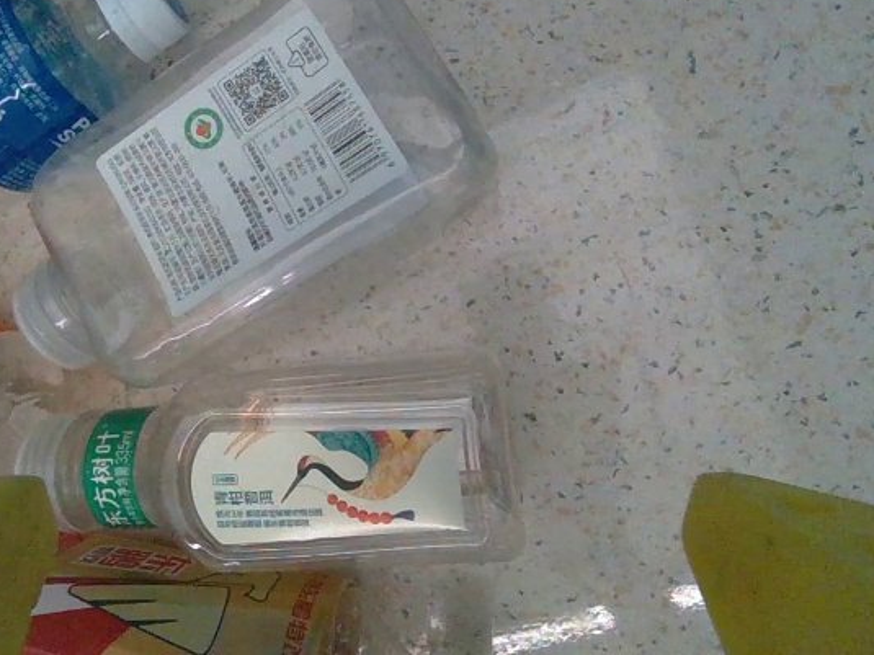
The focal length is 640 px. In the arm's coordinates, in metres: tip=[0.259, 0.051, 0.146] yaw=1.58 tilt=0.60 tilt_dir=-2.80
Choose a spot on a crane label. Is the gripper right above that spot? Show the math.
Crane label: pixel (322, 476)
Spot straight below the gripper: (429, 432)
Gap right in the picture ≈ -0.029 m
Gap up in the picture ≈ -0.013 m
Picture right, in the arm's axes = (cos(yaw), sin(yaw)) = (cos(1.58), sin(1.58)) = (-0.009, 1.000)
Picture up, in the arm's axes = (-sin(yaw), cos(yaw)) = (-1.000, -0.009)
Move = gap right × picture right + gap up × picture up = -0.029 × (-0.009, 1.000) + (-0.013) × (-1.000, -0.009) = (0.013, -0.029) m
Target = tip + move = (0.259, 0.051) + (0.013, -0.029) = (0.272, 0.022) m
Length of the move = √(0.013² + (-0.029)²) = 0.032 m
Lined up (within 0.02 m)? 0.032 ≥ 0.02, so no
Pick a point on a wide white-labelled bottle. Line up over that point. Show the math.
Wide white-labelled bottle: pixel (265, 157)
Spot straight below the gripper: (429, 432)
Gap right in the picture ≈ -0.049 m
Gap up in the picture ≈ 0.078 m
Picture right, in the arm's axes = (cos(yaw), sin(yaw)) = (cos(1.58), sin(1.58)) = (-0.009, 1.000)
Picture up, in the arm's axes = (-sin(yaw), cos(yaw)) = (-1.000, -0.009)
Move = gap right × picture right + gap up × picture up = -0.049 × (-0.009, 1.000) + 0.078 × (-1.000, -0.009) = (-0.078, -0.050) m
Target = tip + move = (0.259, 0.051) + (-0.078, -0.050) = (0.181, 0.001) m
Length of the move = √((-0.078)² + (-0.050)²) = 0.093 m
Already lined up (within 0.02 m)? 0.093 ≥ 0.02, so no
